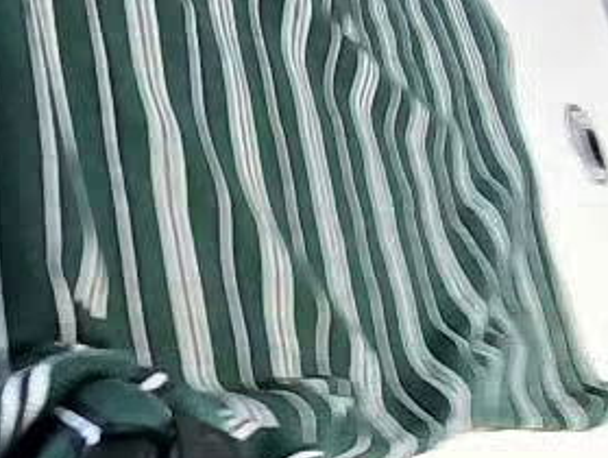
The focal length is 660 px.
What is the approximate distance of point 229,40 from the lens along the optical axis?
0.23 meters

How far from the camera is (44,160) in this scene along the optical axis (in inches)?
6.20

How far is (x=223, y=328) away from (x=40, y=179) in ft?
0.21

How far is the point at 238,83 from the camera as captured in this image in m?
0.23

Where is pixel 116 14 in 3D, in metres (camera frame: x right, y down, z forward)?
(-0.055, -0.062, 0.202)

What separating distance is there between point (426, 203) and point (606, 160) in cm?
25.9

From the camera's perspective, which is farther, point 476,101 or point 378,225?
point 476,101

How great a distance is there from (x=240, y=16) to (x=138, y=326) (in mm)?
127

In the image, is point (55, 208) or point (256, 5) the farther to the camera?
point (256, 5)

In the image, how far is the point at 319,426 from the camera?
0.19 meters

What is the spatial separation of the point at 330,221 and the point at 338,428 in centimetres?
7.4

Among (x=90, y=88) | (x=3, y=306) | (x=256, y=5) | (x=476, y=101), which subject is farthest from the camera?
(x=476, y=101)

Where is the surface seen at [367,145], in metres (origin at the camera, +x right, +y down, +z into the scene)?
(0.023, -0.031, 0.276)

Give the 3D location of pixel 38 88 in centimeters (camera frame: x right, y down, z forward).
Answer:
(-6.6, -3.5, 16.6)

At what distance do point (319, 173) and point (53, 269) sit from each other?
118 mm

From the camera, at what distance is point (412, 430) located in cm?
22.9

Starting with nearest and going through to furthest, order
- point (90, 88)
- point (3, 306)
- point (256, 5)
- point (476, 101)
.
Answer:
point (3, 306)
point (90, 88)
point (256, 5)
point (476, 101)

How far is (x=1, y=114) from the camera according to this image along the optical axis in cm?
15.1

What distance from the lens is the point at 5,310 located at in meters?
0.13

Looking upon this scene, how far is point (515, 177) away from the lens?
372 millimetres

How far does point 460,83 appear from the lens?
1.204ft

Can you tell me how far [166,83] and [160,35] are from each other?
0.053 feet

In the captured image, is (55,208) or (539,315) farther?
(539,315)
